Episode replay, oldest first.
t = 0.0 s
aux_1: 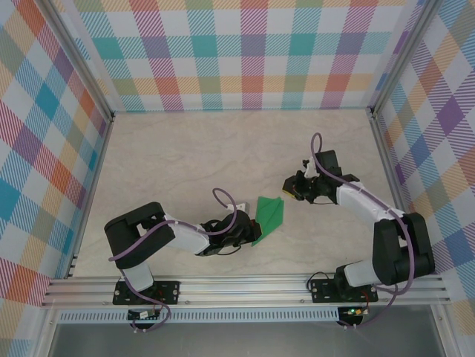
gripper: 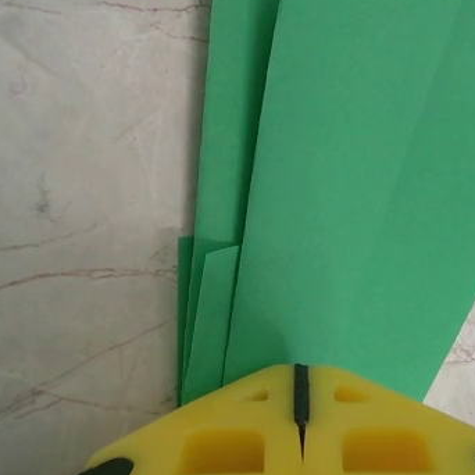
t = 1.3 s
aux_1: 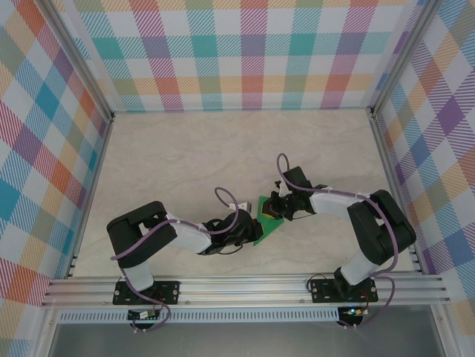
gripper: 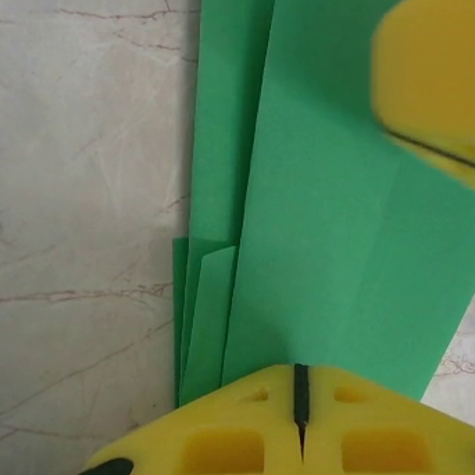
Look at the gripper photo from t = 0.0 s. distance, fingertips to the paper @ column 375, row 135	5 centimeters
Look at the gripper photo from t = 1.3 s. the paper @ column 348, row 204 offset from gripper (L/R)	right 1 centimeter
